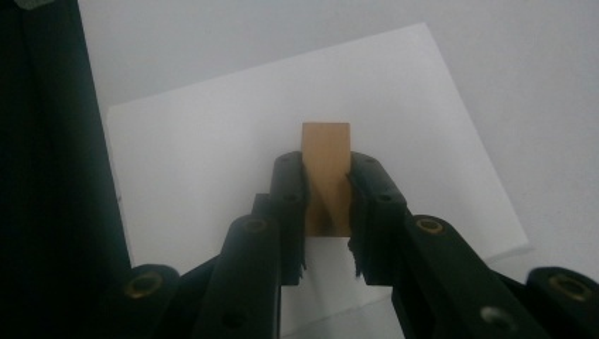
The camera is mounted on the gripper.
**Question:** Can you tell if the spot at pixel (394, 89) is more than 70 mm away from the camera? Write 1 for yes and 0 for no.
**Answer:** 1

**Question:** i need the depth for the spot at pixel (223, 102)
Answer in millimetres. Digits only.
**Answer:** 129

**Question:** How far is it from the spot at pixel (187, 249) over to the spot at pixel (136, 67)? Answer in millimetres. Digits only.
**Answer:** 81

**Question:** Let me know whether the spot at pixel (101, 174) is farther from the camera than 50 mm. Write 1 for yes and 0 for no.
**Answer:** 1

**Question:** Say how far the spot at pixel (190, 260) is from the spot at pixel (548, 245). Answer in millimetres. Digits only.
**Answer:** 137

